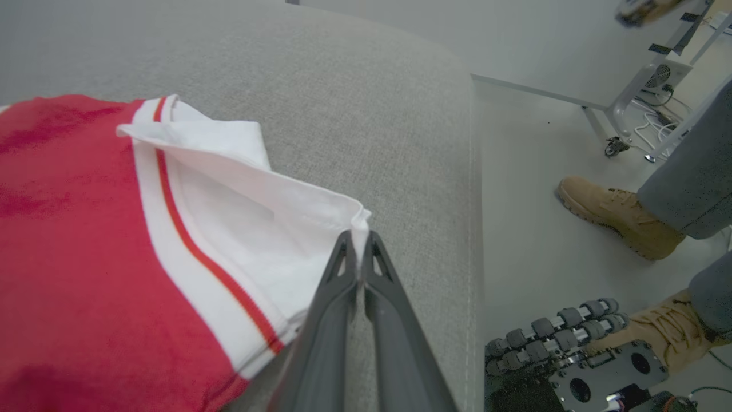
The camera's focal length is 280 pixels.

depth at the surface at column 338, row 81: 26.9 cm
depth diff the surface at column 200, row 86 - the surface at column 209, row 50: -4.8 cm
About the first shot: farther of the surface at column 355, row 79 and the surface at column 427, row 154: the surface at column 355, row 79
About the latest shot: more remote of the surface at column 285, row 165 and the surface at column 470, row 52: the surface at column 470, row 52
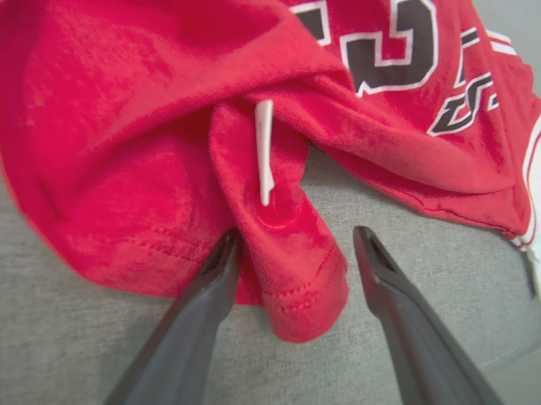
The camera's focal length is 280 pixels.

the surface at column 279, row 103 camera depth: 9.0 cm
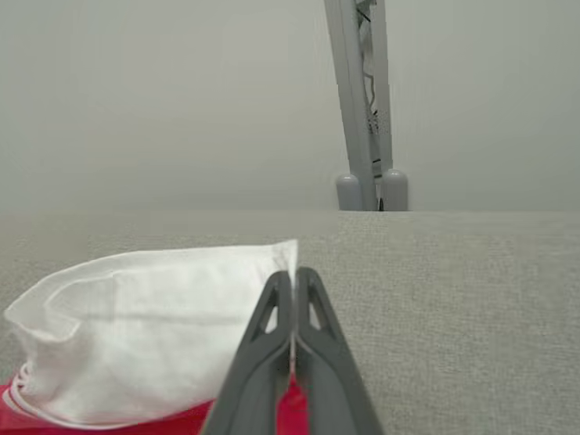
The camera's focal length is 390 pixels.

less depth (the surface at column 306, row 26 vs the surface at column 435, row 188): the surface at column 306, row 26
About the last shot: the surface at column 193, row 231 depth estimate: 37.7 cm
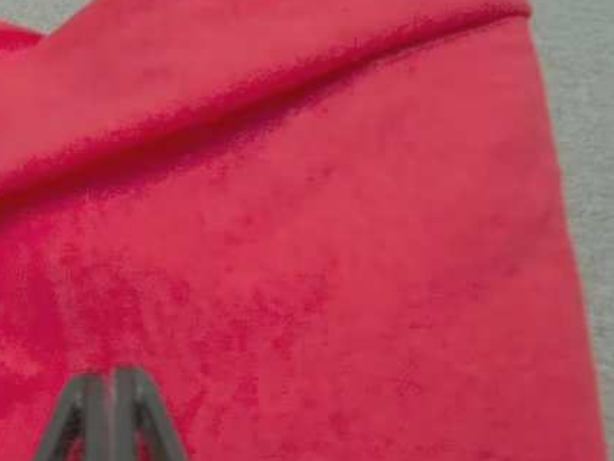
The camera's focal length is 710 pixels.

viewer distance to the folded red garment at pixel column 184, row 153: 13.2 cm
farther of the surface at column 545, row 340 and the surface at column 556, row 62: the surface at column 556, row 62
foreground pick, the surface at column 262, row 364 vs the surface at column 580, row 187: the surface at column 262, row 364
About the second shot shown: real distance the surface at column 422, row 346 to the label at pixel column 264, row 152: 7.1 cm
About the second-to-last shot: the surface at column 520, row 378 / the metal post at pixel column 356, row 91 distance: 44.5 cm
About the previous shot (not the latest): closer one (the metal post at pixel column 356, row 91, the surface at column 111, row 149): the metal post at pixel column 356, row 91
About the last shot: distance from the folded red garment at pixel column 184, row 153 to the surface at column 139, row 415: 5.7 cm
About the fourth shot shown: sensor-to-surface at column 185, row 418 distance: 10.4 cm
